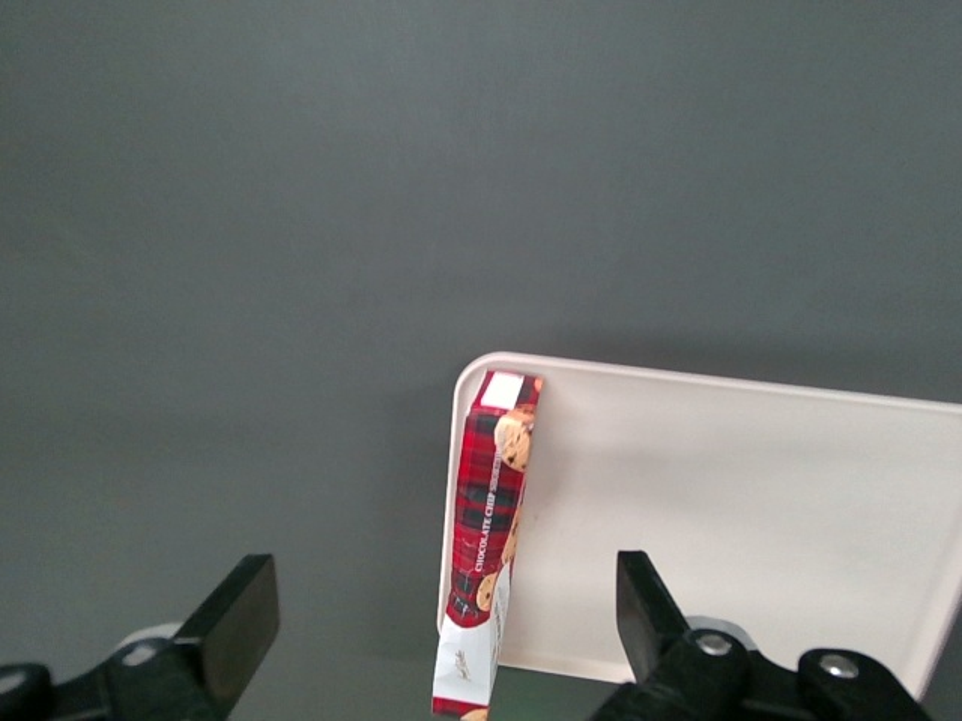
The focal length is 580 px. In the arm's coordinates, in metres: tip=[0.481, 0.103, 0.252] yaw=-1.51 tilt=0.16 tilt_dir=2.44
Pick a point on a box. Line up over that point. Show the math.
Box: pixel (492, 535)
Spot straight below the gripper: (499, 361)
Gap right in the picture ~ 0.001 m
Gap up in the picture ~ -0.082 m
Picture right, in the arm's axes = (cos(yaw), sin(yaw)) = (cos(-1.51), sin(-1.51)) = (0.061, -0.998)
Picture up, in the arm's axes = (-sin(yaw), cos(yaw)) = (0.998, 0.061)
Move = gap right * picture right + gap up * picture up = 0.001 * (0.061, -0.998) + (-0.082) * (0.998, 0.061) = (-0.082, -0.006) m
New position = tip + move = (0.481, 0.103) + (-0.082, -0.006) = (0.399, 0.097) m
Length of the move = sqrt((-0.082)**2 + (-0.006)**2) = 0.082 m
Lined up already (within 0.02 m)? 0.082 >= 0.02, so no
